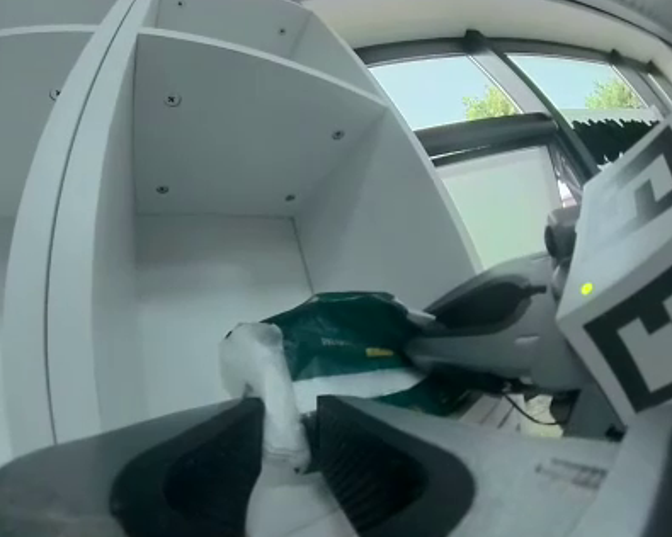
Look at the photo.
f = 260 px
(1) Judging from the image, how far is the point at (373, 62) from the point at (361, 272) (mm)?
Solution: Roughly 1287 mm in a straight line.
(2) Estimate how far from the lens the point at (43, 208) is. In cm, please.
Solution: I'd estimate 5.2 cm.
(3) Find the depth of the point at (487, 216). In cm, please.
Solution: Estimated at 95.7 cm.
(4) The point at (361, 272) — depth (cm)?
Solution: That's 32.1 cm.
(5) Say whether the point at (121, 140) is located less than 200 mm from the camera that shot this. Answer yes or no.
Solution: yes
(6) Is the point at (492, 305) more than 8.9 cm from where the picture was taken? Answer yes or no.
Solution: yes
